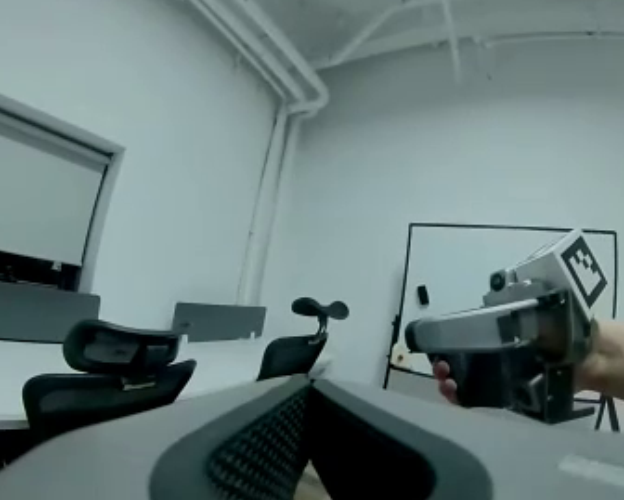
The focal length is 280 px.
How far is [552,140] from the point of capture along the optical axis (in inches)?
60.83

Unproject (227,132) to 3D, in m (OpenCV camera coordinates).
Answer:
(-0.606, -0.840, 1.873)

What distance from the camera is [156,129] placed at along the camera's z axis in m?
1.418

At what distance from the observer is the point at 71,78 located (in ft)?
3.174

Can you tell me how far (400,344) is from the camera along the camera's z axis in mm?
1553

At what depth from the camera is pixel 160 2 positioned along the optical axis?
125.8 cm

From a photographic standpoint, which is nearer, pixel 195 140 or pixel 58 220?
pixel 58 220

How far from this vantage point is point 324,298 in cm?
210.3

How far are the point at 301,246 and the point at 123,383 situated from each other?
1779mm

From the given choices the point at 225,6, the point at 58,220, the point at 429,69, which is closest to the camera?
the point at 58,220

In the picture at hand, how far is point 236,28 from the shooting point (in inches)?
59.32

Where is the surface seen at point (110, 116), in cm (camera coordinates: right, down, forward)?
(-104.1, -68.8, 117.7)

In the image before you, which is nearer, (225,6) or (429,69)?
(225,6)

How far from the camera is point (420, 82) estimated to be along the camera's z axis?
2.103 metres

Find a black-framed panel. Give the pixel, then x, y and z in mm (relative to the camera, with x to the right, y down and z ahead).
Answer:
(457, 264), at (841, 89, 1518)

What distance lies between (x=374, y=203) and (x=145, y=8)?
2019mm

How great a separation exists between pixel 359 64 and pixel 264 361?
2721mm

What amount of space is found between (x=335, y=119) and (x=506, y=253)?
1800 mm
